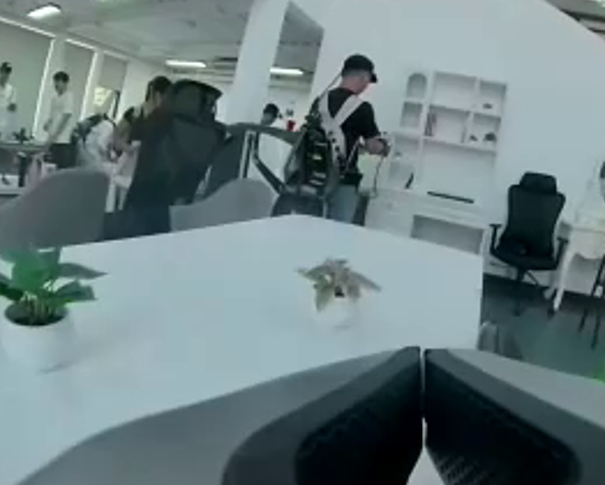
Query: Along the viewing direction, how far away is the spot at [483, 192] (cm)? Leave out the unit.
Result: 270.3
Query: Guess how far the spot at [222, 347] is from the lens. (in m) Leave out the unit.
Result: 0.347
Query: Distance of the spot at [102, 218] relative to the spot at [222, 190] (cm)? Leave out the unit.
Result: 46.8
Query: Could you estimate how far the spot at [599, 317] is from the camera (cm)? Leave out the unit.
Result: 169.5
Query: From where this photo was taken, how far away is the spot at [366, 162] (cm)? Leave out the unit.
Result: 304.3
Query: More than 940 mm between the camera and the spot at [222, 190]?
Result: yes
